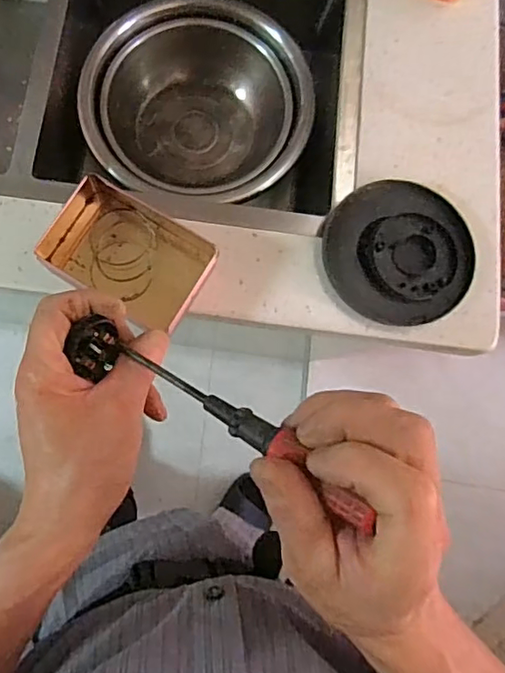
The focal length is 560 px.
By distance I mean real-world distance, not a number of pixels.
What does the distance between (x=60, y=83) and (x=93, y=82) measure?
48mm

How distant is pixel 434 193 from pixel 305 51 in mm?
276

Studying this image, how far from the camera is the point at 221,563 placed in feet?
1.42

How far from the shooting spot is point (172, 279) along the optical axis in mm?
581

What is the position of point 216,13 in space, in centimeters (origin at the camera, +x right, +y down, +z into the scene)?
(-4.7, -42.6, 67.3)

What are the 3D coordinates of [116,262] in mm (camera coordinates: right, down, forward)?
(-145, -82, 572)

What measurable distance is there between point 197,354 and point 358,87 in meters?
0.85

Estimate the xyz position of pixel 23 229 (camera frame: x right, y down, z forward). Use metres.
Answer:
(-0.247, -0.117, 0.563)

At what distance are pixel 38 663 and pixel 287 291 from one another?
0.38 m

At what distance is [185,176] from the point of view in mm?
795

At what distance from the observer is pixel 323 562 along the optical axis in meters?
0.28

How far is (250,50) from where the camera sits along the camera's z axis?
2.312 ft

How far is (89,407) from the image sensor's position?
30.5 cm

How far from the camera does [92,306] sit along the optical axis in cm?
31.2

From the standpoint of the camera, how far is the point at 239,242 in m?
0.59

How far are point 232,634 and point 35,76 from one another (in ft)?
1.87

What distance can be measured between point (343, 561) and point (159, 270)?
1.235 feet

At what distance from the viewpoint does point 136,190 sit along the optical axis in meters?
0.68
